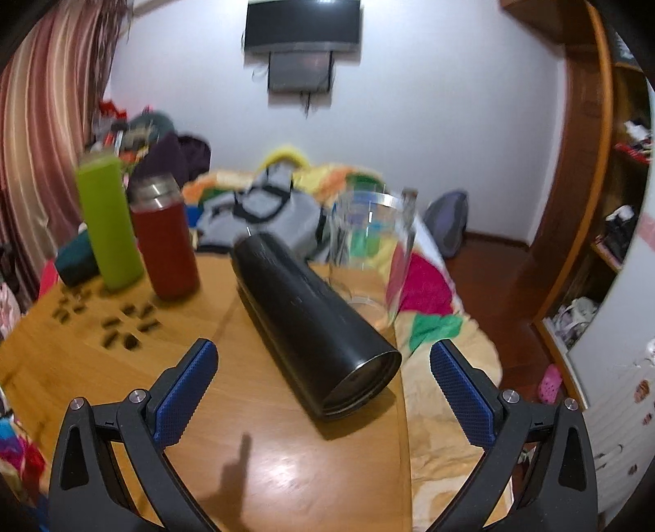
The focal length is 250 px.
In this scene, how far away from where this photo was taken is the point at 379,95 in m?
1.29

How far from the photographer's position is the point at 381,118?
138.3 centimetres

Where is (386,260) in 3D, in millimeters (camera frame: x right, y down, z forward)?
(47, -9, 179)

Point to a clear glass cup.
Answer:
[371, 256]

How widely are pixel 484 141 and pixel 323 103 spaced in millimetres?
1156

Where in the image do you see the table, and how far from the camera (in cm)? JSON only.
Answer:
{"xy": [254, 471], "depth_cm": 11.4}

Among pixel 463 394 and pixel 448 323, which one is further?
pixel 448 323

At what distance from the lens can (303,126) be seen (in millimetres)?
1456

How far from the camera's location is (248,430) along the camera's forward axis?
139mm

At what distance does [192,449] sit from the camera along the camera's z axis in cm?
11.8

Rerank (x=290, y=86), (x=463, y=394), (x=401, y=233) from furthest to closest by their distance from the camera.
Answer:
1. (x=290, y=86)
2. (x=401, y=233)
3. (x=463, y=394)

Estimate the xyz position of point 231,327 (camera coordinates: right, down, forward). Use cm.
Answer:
(-8.2, 5.1, 21.8)

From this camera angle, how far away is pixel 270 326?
179 millimetres

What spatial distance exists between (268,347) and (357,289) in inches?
3.49

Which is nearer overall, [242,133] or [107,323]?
[107,323]

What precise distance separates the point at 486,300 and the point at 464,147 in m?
1.05

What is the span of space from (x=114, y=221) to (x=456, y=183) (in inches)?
75.42

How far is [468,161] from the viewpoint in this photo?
1.46 meters

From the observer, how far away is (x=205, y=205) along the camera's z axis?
56.2 centimetres
